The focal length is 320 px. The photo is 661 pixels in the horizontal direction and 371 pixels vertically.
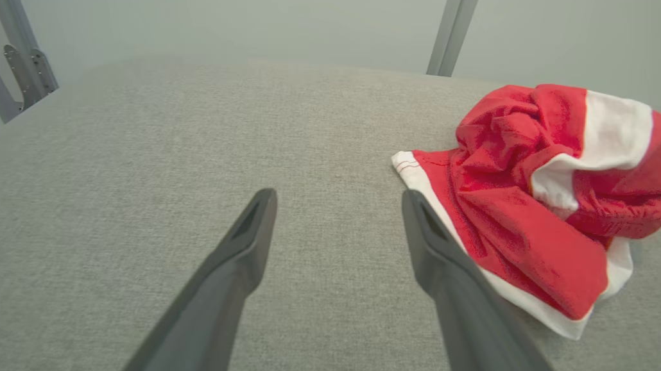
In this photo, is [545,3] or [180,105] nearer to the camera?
[180,105]

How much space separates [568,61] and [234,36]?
0.781m

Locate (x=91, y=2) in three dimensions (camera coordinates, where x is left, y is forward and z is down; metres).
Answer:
(0.481, 0.599, -0.369)

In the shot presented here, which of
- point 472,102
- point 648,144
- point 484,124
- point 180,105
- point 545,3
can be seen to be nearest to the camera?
point 648,144

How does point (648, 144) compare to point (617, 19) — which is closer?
point (648, 144)

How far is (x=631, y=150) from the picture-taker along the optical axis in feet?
0.566

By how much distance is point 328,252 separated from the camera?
19.5 centimetres

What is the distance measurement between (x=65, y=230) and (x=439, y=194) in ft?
0.809

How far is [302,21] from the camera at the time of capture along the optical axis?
0.653 m

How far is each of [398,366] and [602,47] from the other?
0.922m

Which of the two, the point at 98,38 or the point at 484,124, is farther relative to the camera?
the point at 98,38

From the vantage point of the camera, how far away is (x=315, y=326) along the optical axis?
6.47 inches

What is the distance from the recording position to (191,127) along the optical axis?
27.3cm

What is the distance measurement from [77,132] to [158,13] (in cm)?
50.1

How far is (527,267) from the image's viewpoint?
0.558ft

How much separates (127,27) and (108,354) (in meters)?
0.717

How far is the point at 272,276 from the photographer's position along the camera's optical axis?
7.09 inches

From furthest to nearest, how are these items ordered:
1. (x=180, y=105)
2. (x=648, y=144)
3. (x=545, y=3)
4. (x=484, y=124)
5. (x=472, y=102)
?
(x=545, y=3) → (x=472, y=102) → (x=180, y=105) → (x=484, y=124) → (x=648, y=144)

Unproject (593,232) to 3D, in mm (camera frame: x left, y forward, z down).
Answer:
(-167, 195, 30)

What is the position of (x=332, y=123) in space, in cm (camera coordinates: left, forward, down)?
(-0.2, 29.9, -5.9)

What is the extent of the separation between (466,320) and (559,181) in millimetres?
168

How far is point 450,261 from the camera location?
0.080 metres

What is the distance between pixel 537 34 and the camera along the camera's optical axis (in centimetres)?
68.5
